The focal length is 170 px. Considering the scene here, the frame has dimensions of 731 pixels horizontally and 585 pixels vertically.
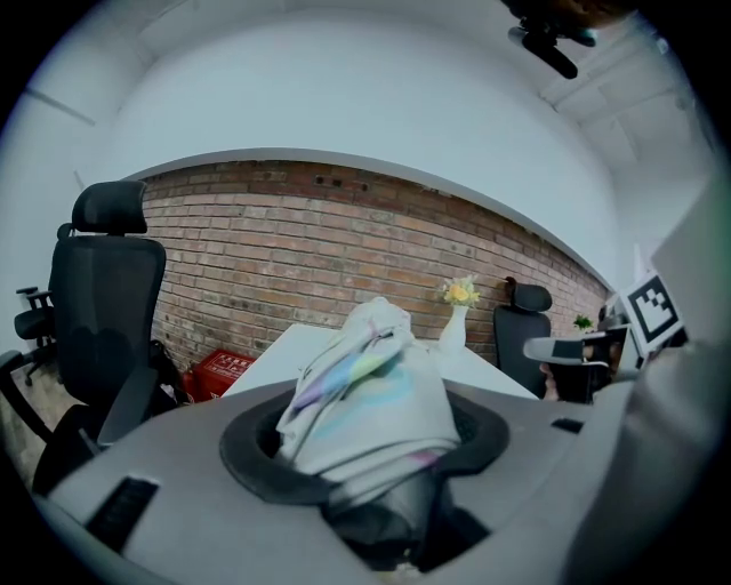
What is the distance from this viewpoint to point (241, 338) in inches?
27.98

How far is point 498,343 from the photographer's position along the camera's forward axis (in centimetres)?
63.2

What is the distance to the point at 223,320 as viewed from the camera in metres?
0.693

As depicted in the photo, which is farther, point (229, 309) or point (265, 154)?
point (229, 309)

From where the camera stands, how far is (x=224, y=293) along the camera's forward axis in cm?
67.9

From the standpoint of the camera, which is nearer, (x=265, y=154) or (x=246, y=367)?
(x=265, y=154)

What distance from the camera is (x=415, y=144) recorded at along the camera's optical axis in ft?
1.782

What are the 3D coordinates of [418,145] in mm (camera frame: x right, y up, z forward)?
(208, 578, 545)

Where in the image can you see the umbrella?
[366, 394]

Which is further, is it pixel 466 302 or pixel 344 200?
pixel 344 200

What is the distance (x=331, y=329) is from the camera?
29.01 inches

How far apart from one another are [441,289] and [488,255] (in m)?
0.331

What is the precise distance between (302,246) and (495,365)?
1.241 metres

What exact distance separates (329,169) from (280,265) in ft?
1.553

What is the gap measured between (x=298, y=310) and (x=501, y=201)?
1.027 metres

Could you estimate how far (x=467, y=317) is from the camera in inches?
31.39

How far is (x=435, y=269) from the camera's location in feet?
2.463

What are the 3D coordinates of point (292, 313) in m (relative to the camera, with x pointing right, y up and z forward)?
(-0.317, -0.094, 0.717)
